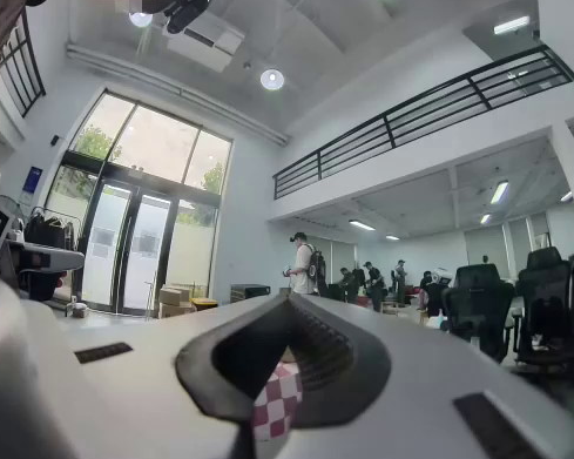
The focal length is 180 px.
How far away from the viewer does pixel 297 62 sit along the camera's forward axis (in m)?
3.29

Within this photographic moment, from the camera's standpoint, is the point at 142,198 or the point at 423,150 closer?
the point at 423,150

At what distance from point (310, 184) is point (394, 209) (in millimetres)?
2229

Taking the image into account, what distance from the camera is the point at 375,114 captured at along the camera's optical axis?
264.2 centimetres

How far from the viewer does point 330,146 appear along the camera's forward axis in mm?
3332

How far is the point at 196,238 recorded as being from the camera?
11.677ft

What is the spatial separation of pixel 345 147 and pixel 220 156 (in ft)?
10.04

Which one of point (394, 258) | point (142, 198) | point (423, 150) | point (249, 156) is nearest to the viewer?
point (423, 150)

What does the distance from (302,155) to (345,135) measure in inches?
53.85

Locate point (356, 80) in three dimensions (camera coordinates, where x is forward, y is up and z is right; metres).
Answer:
(2.828, 3.108, 1.472)

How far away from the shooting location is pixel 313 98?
12.334 feet

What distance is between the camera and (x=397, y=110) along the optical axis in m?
2.25

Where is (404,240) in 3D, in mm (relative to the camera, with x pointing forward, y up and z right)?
(6261, -499, 4607)

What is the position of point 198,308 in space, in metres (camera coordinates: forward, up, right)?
(2.680, -1.321, -1.441)

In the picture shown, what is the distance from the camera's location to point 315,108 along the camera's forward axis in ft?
12.12

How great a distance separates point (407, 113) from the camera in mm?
2097

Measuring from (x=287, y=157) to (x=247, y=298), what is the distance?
3.66 meters

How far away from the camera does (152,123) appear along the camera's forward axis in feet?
10.10

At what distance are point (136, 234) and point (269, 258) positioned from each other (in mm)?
2947

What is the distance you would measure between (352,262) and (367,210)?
12.031 feet

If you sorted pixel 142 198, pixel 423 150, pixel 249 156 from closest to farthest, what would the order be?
pixel 423 150 → pixel 142 198 → pixel 249 156

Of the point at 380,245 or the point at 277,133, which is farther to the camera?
the point at 380,245

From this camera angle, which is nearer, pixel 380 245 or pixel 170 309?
pixel 170 309
